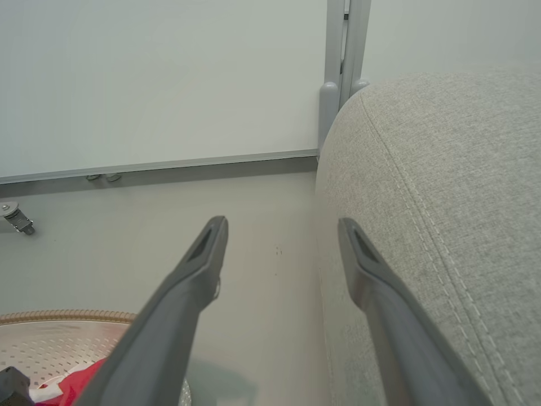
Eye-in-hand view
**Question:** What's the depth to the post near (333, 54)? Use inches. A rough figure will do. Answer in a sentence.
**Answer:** The post near (333, 54) appears at a camera distance of 21 in.

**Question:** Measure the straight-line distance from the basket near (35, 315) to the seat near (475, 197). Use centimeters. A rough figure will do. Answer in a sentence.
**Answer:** The actual distance between the basket near (35, 315) and the seat near (475, 197) is close to 45 cm.

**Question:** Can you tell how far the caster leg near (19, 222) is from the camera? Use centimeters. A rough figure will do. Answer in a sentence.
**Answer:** The caster leg near (19, 222) lies at roughly 61 cm from the camera.

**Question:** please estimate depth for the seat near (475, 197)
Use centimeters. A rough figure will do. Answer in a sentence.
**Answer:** The distance between the lens and the seat near (475, 197) is 15 cm.

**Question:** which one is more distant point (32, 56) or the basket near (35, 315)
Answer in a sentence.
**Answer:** Between point (32, 56) and the basket near (35, 315), the one lying at greater depth is point (32, 56).

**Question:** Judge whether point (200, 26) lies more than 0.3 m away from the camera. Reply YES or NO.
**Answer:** YES

